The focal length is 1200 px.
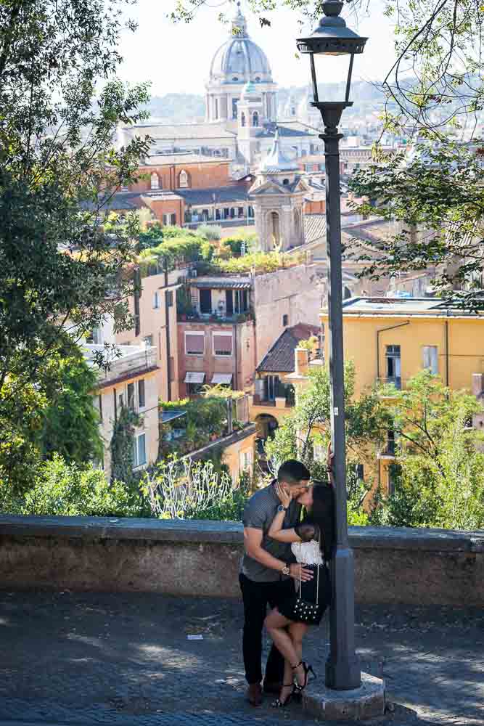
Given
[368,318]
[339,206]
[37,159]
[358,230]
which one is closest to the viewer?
[339,206]

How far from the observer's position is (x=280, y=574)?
5949mm

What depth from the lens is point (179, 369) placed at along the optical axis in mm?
65375

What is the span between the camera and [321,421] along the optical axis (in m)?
36.9

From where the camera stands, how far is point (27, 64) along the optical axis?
9195 mm

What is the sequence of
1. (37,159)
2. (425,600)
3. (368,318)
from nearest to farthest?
1. (425,600)
2. (37,159)
3. (368,318)

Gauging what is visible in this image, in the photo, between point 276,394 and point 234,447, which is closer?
point 234,447

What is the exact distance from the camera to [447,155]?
10320 mm

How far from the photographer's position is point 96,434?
101 ft

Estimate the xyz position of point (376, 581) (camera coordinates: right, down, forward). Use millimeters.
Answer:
(842, 1372, 7512)

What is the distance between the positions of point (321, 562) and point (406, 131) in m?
5.51

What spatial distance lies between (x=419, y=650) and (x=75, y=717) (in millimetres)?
2031

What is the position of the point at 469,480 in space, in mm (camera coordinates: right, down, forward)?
(4094, 2125, 21594)

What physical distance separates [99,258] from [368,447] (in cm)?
2785

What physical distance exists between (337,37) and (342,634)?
2904mm

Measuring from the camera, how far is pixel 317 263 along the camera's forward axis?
76188 mm

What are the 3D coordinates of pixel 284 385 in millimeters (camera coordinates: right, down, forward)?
(2104, 1107, 59906)

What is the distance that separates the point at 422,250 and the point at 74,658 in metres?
5.09

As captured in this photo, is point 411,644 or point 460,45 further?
point 460,45

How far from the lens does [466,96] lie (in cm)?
980

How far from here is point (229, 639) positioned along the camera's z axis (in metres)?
7.11

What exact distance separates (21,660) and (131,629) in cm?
79

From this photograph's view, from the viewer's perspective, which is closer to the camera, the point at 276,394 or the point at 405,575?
the point at 405,575
